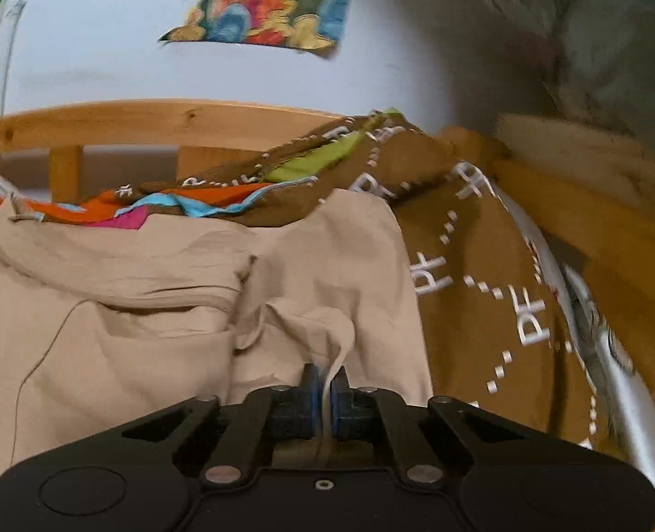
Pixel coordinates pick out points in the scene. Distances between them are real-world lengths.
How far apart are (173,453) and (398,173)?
0.22m

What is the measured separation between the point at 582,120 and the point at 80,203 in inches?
22.16

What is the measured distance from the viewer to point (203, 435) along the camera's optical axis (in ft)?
0.23

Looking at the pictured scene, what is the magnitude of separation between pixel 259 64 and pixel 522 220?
0.35 m

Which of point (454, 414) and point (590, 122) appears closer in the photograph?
point (454, 414)

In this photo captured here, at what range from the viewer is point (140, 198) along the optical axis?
1.122 ft

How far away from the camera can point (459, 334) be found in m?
0.17

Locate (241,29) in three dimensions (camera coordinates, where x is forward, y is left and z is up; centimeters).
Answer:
(35.6, 10.9, 30.6)

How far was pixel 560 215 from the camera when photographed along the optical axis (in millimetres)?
266

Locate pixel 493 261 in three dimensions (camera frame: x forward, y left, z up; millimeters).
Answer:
(183, -96, 4)

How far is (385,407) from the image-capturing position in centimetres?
8.4

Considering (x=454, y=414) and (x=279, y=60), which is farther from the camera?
(x=279, y=60)

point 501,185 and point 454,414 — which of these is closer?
point 454,414

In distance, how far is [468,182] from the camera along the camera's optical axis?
0.21 meters

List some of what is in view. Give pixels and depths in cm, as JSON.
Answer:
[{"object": "pale wall", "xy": [136, 44], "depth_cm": 33.6}, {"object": "brown blanket", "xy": [481, 261], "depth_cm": 18.5}]

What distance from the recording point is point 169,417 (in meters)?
0.07

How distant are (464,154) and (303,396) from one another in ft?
1.19

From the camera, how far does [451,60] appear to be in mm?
403
